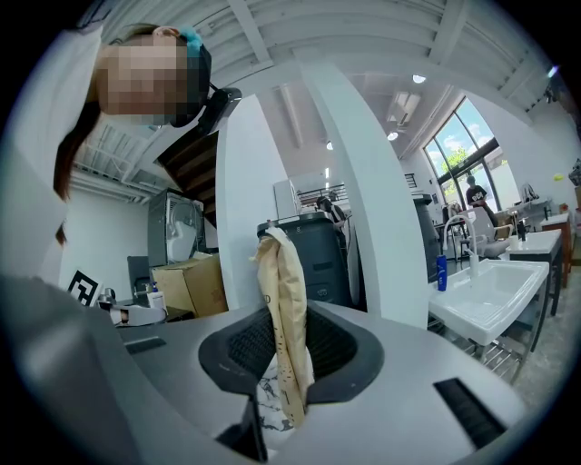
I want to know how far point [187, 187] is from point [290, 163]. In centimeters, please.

About 471.3 cm

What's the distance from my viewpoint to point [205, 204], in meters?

About 2.266 m

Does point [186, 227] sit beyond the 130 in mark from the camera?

No

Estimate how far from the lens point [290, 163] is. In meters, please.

About 5.678 m

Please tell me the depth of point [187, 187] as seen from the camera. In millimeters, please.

About 1956 mm

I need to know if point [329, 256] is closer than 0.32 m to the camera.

No

